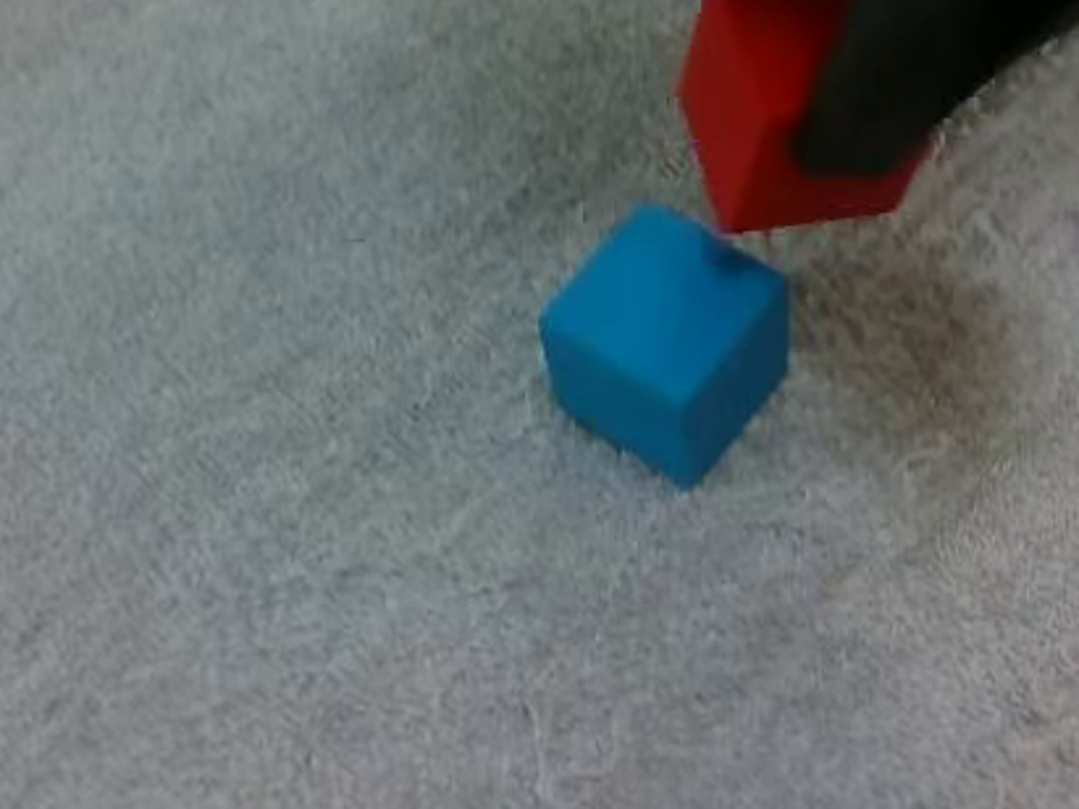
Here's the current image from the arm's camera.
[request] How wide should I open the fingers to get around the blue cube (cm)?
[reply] 5
